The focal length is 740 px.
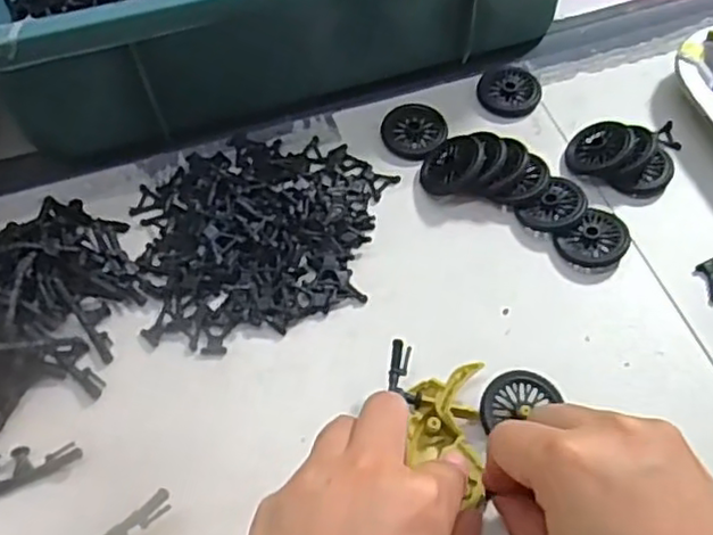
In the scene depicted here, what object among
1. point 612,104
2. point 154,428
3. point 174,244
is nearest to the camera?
point 154,428

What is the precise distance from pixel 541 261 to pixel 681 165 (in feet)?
0.344

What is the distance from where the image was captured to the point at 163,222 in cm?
39.7

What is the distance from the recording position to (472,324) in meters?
0.360

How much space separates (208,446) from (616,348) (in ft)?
0.637

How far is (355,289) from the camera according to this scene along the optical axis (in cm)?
37.0

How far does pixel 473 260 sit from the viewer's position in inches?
14.89

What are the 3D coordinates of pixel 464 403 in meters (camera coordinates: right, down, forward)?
(0.049, 0.061, 0.334)

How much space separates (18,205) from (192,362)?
0.445 feet

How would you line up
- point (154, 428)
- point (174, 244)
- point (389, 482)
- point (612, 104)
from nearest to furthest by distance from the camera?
point (389, 482) → point (154, 428) → point (174, 244) → point (612, 104)

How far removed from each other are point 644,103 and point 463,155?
4.86 inches

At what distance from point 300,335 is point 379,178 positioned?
0.102 metres

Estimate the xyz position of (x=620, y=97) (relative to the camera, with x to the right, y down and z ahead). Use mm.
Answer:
(157, -101, 430)

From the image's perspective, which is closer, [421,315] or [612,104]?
[421,315]

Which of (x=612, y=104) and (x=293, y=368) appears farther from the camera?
(x=612, y=104)

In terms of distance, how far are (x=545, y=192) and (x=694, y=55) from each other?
0.426ft

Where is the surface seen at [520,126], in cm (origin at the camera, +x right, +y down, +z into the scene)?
(9.5, -8.2, 42.3)

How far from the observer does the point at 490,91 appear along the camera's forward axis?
43.2 cm

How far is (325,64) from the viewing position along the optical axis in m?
0.444

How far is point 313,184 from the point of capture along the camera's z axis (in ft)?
1.279

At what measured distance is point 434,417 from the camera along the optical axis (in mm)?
319

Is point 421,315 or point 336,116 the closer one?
point 421,315

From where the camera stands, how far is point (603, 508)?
22.4cm
